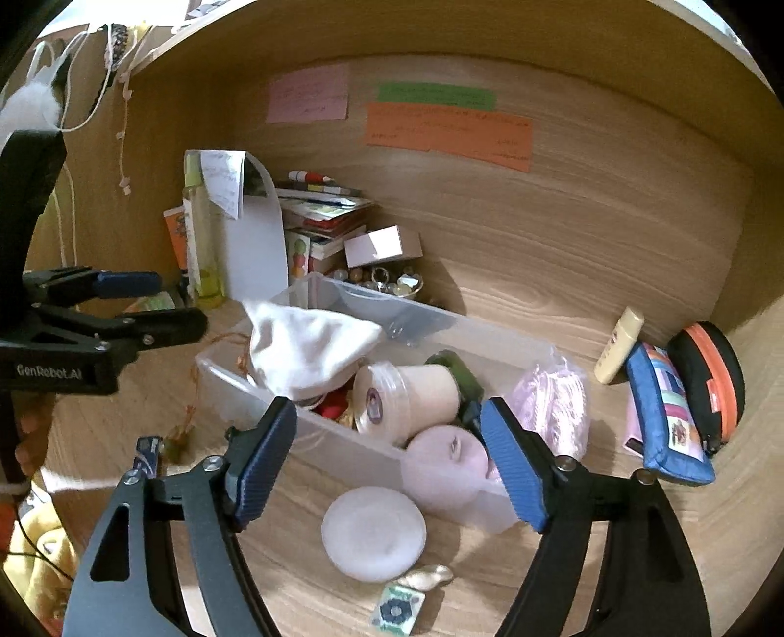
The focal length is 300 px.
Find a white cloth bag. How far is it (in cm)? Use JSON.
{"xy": [304, 346], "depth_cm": 20.7}
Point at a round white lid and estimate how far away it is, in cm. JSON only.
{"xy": [374, 533], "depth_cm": 14.9}
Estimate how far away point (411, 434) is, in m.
0.21
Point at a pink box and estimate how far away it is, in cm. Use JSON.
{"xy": [382, 245], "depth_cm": 32.8}
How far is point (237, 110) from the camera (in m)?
0.37
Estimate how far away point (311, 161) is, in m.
0.38
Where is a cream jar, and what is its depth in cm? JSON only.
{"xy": [407, 397], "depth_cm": 20.7}
